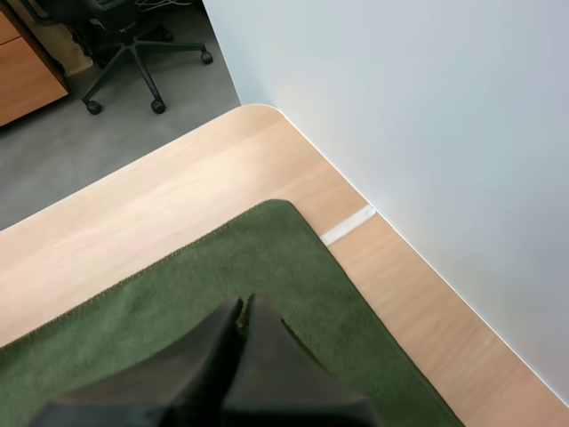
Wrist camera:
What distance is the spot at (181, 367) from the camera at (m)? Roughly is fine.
Roughly 0.07 metres from the viewpoint.
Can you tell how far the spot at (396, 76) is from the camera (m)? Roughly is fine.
Around 0.18 metres.
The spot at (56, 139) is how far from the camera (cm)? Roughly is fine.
About 167 centimetres from the camera.
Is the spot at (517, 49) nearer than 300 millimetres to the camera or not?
yes
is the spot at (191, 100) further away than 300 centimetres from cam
no
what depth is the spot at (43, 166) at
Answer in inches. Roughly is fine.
Roughly 62 inches.
